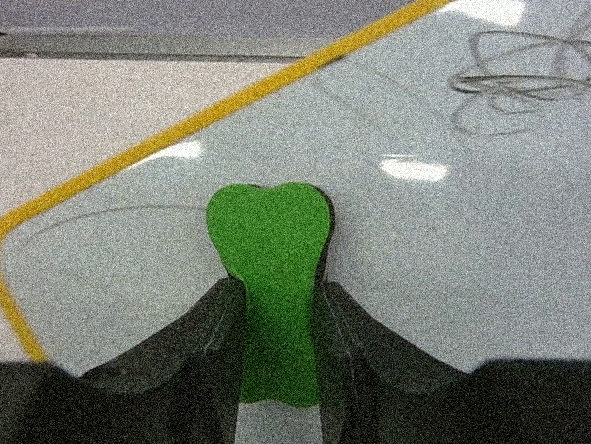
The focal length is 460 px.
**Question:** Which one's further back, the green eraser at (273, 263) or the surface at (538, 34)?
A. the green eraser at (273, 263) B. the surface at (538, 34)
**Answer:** B

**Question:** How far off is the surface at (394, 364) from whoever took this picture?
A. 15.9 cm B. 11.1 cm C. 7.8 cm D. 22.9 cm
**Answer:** C

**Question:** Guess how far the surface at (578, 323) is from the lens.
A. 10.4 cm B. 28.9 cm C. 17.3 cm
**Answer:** C

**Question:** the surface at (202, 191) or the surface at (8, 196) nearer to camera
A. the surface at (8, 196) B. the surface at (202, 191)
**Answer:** B

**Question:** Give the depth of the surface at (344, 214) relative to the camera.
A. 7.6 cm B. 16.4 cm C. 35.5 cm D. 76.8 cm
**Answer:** B

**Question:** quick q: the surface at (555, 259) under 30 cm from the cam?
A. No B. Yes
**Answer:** B

